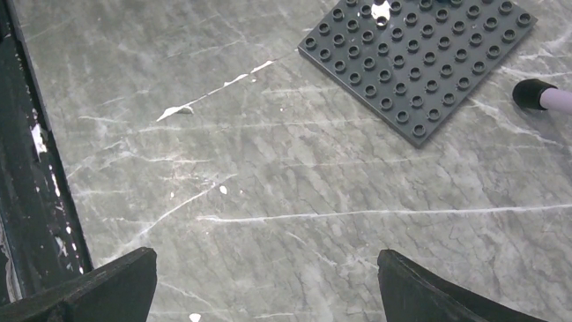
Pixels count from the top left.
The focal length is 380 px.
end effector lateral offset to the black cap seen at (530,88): Right by 18 centimeters.
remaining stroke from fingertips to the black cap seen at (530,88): 15 centimeters.
